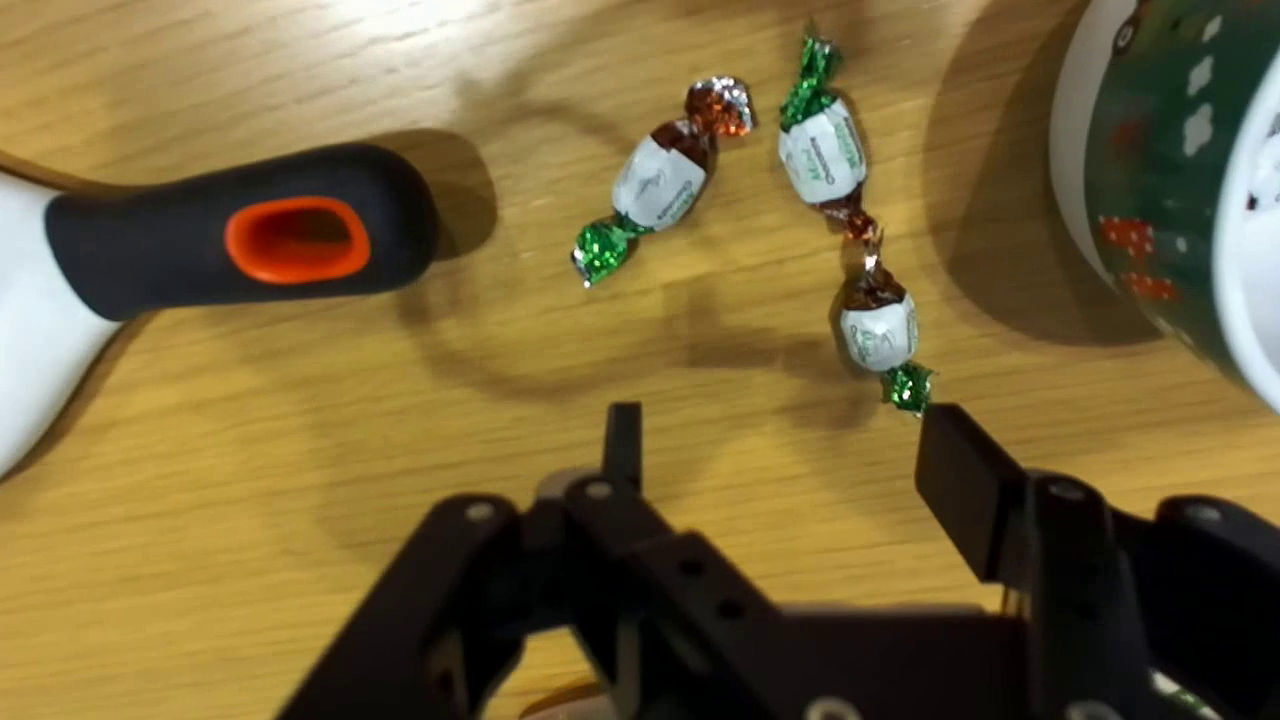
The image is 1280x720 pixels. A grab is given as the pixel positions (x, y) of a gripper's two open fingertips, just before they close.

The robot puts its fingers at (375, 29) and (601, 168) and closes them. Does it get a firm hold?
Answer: No

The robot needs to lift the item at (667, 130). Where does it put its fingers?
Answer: [[591, 131], [715, 229]]

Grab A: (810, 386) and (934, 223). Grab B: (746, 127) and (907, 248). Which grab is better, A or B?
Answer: A

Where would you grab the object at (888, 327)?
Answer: [[726, 219], [937, 159]]

